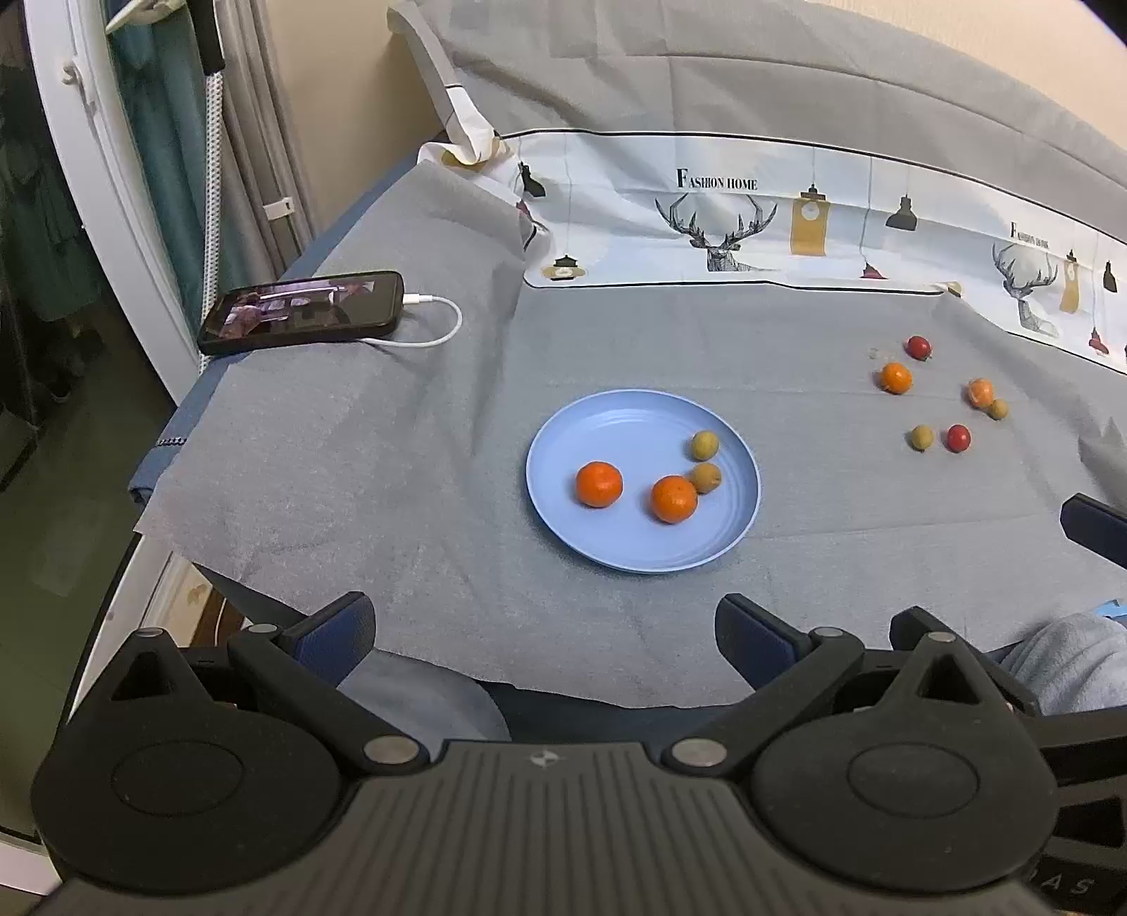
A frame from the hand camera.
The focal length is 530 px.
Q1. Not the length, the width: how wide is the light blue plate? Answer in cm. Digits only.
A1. 19.7

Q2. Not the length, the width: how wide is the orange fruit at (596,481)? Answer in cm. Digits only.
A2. 3.8

